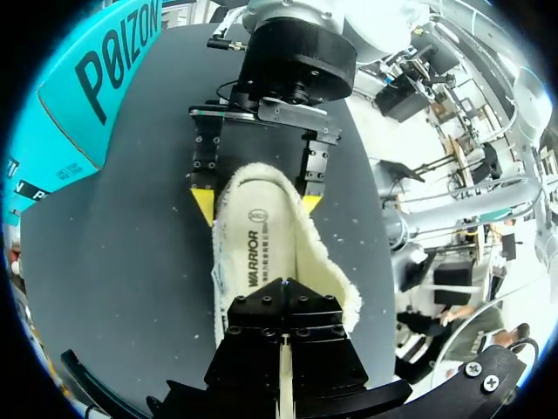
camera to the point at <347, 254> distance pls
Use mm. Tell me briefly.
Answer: Looking through the camera, the point at <347, 254> is about 233 mm away.
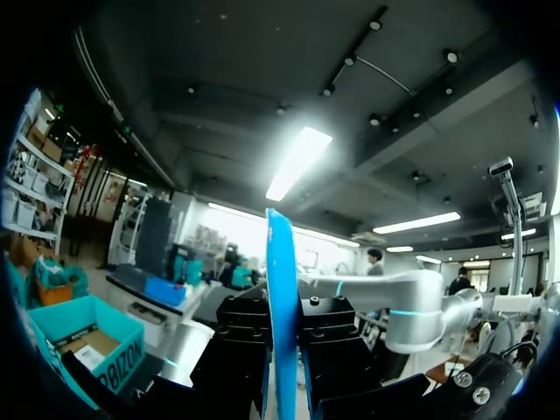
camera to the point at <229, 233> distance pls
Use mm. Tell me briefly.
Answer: Looking through the camera, the point at <229, 233> is about 5174 mm away.
